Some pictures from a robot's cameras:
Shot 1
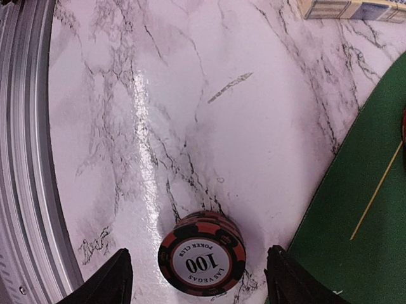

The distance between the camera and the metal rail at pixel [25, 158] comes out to 13 centimetres.
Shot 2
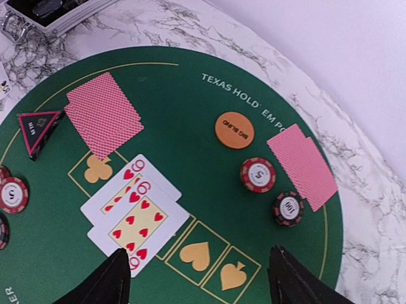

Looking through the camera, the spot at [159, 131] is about 24 centimetres away.
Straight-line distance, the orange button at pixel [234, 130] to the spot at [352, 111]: 26 centimetres.
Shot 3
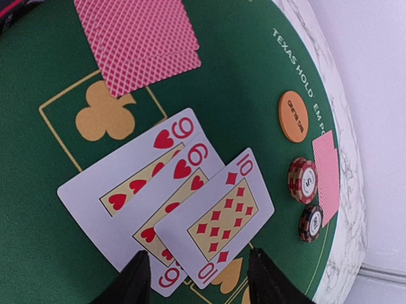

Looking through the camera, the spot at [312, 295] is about 23 centimetres away.
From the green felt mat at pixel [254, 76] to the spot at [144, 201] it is 12 centimetres.
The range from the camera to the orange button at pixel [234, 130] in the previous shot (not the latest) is 26 centimetres.
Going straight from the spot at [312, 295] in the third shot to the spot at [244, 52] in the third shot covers 31 centimetres.
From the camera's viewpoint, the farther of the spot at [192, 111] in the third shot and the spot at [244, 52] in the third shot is the spot at [244, 52] in the third shot.
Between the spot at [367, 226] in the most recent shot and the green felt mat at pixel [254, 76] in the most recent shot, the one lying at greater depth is the spot at [367, 226] in the most recent shot.
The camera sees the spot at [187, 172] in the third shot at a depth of 13 centimetres.
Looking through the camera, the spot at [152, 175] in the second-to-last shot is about 22 centimetres away.
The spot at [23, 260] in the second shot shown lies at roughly 16 centimetres from the camera.
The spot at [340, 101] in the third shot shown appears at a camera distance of 29 centimetres.
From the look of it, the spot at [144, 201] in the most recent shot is 11 centimetres from the camera.
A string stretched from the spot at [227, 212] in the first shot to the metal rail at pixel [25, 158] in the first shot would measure 15 centimetres.
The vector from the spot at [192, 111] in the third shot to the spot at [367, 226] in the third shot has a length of 54 centimetres.
